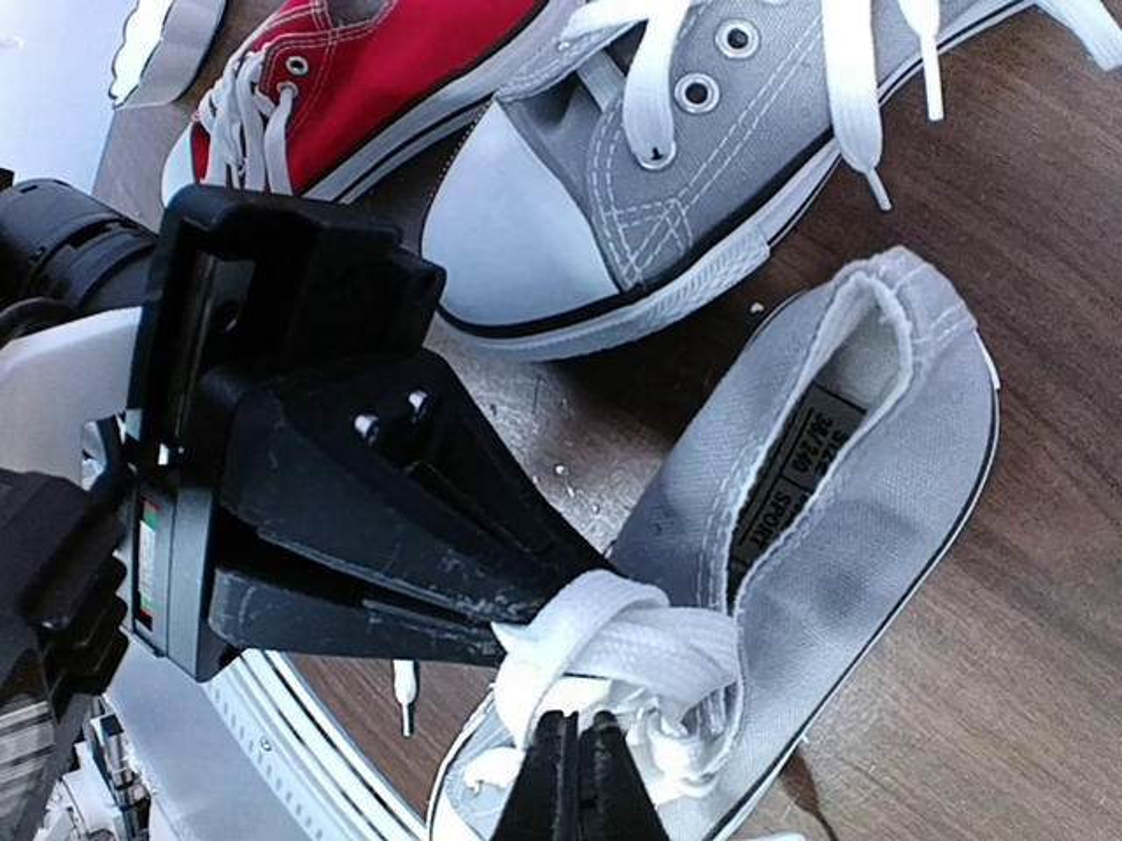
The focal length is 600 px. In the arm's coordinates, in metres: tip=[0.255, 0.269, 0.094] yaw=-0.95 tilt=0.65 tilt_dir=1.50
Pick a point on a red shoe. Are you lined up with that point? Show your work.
Red shoe: pixel (333, 95)
Going straight down, the gripper lands at: (722, 599)
Gap right in the image ~ -0.123 m
Gap up in the image ~ 0.174 m
Image right, in the arm's axes = (cos(yaw), sin(yaw)) = (cos(-0.95), sin(-0.95)) = (0.582, -0.813)
Image up, in the arm's axes = (-sin(yaw), cos(yaw)) = (0.813, 0.582)
Move = gap right * image right + gap up * image up = -0.123 * (0.582, -0.813) + 0.174 * (0.813, 0.582) = (0.070, 0.201) m
Target = tip + move = (0.255, 0.269) + (0.070, 0.201) = (0.325, 0.470) m
Length of the move = sqrt(0.070**2 + 0.201**2) = 0.213 m
Lined up (within 0.02 m)? 0.213 >= 0.02, so no
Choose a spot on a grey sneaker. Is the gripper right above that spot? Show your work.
Grey sneaker: pixel (824, 480)
Going straight down, the gripper lands at: (722, 599)
Gap right in the image ~ 0.034 m
Gap up in the image ~ 0.042 m
Image right, in the arm's axes = (cos(yaw), sin(yaw)) = (cos(-0.95), sin(-0.95)) = (0.582, -0.813)
Image up, in the arm's axes = (-sin(yaw), cos(yaw)) = (0.813, 0.582)
Move = gap right * image right + gap up * image up = 0.034 * (0.582, -0.813) + 0.042 * (0.813, 0.582) = (0.054, -0.003) m
Target = tip + move = (0.255, 0.269) + (0.054, -0.003) = (0.309, 0.266) m
Length of the move = sqrt(0.054**2 + (-0.003)**2) = 0.054 m
Lined up (within 0.02 m)? 0.054 >= 0.02, so no
